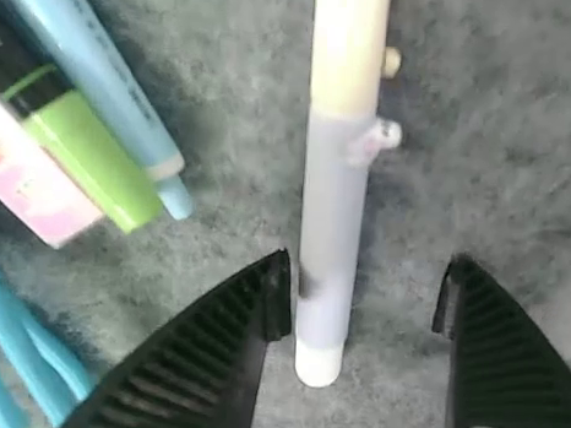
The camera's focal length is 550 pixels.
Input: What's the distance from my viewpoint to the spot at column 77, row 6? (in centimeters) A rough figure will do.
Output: 9
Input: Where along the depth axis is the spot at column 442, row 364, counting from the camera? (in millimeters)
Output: 136
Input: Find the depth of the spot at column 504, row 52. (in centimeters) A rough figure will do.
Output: 10
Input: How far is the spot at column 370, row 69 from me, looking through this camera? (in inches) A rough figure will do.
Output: 4
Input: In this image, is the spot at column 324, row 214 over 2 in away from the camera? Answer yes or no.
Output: yes
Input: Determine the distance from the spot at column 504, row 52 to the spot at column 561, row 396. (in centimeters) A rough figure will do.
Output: 6
